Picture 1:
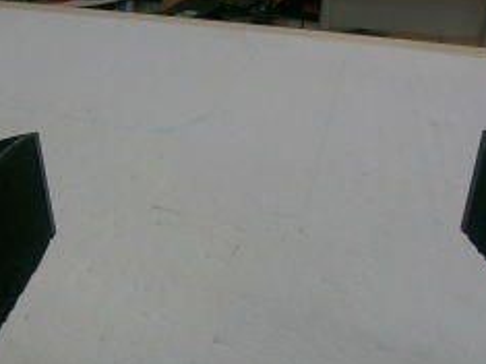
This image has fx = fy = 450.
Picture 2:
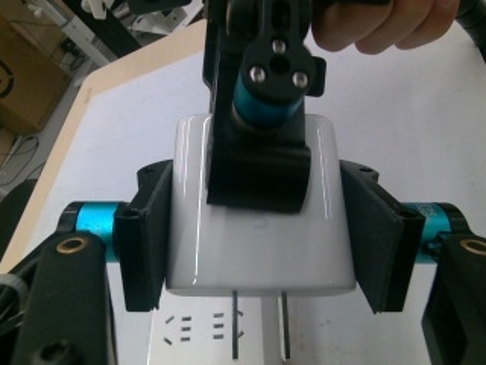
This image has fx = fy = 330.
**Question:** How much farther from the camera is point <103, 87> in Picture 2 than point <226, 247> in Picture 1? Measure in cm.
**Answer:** 38.7 cm

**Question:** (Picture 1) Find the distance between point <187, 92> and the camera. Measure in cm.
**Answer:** 30.7 cm

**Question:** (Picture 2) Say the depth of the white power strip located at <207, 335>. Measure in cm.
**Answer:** 21.0 cm

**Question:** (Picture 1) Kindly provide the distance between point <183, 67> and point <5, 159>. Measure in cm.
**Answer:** 28.4 cm

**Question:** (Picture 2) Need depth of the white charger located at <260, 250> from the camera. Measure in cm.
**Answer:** 8.4 cm

